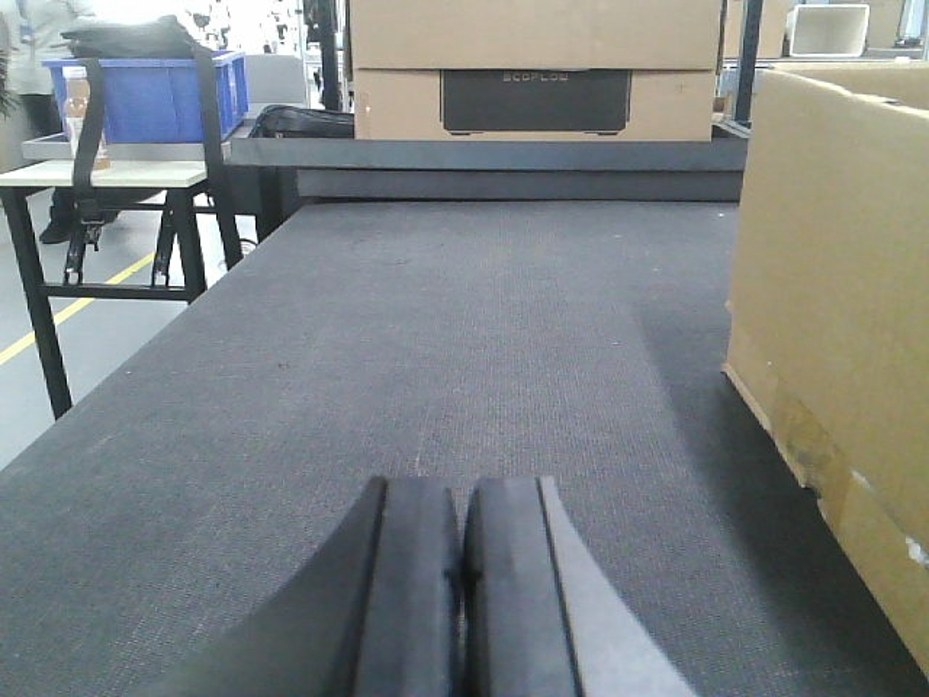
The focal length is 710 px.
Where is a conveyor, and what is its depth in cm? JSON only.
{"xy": [436, 363], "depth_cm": 53.4}
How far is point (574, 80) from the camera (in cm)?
101.1
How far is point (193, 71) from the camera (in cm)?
151.5
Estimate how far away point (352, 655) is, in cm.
6.8
